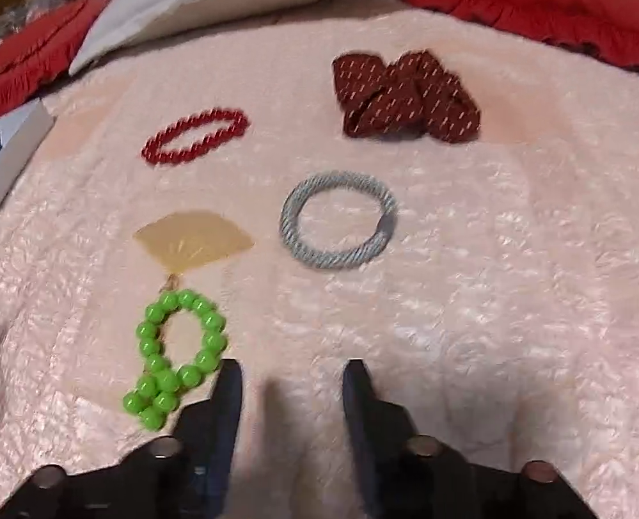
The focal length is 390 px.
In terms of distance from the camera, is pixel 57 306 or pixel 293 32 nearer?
pixel 57 306

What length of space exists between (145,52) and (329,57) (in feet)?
0.829

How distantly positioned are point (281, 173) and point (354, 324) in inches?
4.09

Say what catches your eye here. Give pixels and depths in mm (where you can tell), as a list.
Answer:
- grey woven hair tie (338, 221)
- green bead bracelet (173, 356)
- translucent fan-shaped hair clip (194, 240): 200 mm
- dark red spotted scrunchie (407, 96): 211 mm

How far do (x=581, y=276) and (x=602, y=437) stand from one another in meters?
0.074

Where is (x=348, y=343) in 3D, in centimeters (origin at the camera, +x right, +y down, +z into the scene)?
(1.2, 3.3, 15.4)

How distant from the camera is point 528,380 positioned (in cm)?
13.3

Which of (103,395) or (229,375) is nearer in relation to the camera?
(229,375)

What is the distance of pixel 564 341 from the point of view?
138 mm

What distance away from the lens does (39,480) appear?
0.057 m

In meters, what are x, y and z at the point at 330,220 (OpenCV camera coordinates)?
(0.005, -0.019, 0.194)

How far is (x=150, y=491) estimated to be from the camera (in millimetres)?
63

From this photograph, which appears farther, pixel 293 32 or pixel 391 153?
pixel 293 32

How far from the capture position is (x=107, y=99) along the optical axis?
1.112 ft

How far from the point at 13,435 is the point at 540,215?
0.292 meters

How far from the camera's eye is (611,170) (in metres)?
0.189

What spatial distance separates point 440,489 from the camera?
68 mm

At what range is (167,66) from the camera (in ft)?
1.170
